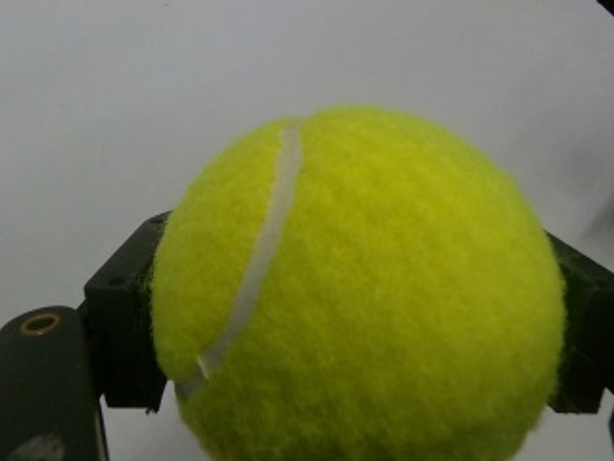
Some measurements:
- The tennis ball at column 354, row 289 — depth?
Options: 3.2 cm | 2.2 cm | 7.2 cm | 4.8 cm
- 4.8 cm
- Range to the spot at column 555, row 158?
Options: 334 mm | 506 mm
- 334 mm
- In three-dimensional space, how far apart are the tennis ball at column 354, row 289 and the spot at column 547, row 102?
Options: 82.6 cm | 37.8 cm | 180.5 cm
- 37.8 cm
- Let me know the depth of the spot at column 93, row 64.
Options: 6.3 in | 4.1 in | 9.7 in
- 9.7 in
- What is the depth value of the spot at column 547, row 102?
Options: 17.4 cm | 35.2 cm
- 35.2 cm
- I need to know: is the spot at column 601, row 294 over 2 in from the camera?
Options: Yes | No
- Yes
